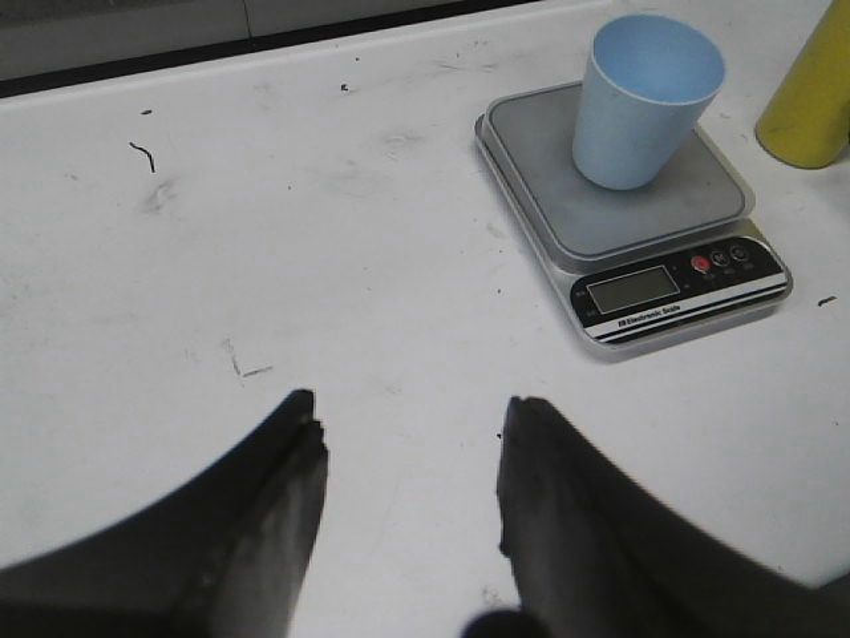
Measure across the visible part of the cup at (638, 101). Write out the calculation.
Physical size ≈ 7.0 cm
Edges: (587, 66), (686, 135)
Apparent size = √((686 - 587)² + (135 - 66)²) = 121 px
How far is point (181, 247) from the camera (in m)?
0.42
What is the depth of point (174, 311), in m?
0.39
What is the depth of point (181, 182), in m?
0.45
